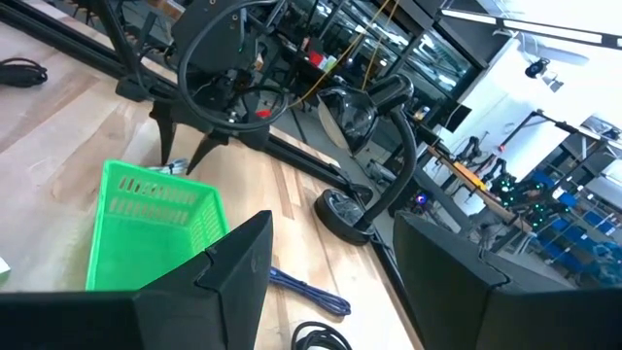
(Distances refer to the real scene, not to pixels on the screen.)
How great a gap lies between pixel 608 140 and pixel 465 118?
1.531 meters

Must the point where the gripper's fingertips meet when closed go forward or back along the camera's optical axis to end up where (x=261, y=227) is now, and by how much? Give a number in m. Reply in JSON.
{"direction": "back", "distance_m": 0.020}

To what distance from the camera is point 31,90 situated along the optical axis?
386 mm

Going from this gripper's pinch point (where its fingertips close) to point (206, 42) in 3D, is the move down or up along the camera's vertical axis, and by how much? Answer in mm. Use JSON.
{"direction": "up", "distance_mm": 143}

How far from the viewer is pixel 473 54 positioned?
14.305 feet

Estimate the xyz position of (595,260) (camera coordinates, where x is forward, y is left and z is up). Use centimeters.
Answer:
(368.6, -337.9, -103.2)

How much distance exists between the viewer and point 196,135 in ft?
1.811

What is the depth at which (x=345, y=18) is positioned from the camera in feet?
12.743

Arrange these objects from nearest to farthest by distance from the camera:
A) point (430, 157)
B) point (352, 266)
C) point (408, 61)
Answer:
point (352, 266) → point (430, 157) → point (408, 61)

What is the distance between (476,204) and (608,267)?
186.2 cm

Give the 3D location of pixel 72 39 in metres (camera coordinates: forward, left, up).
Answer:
(0.527, 0.400, 0.225)

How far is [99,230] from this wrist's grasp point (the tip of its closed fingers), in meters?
0.200

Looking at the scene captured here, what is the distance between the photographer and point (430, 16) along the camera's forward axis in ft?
13.398

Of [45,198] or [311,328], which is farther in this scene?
[311,328]

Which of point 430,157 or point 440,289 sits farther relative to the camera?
point 430,157

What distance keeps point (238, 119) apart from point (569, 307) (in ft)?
1.196

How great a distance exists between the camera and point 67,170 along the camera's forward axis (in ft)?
1.058

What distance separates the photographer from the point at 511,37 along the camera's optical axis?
4220 millimetres

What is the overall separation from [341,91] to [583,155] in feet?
14.127

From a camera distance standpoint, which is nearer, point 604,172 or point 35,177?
point 35,177

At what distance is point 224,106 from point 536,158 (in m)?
4.456

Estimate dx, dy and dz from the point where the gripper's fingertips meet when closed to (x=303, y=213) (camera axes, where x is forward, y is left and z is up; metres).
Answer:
(0.445, 0.020, -0.053)

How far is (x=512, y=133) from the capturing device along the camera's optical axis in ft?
12.974

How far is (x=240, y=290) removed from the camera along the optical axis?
6.9 cm

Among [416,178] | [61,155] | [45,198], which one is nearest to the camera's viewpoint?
[45,198]

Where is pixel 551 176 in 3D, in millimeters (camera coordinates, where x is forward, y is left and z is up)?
(3760, -2920, -45)

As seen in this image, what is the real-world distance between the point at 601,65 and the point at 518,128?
1.104 m
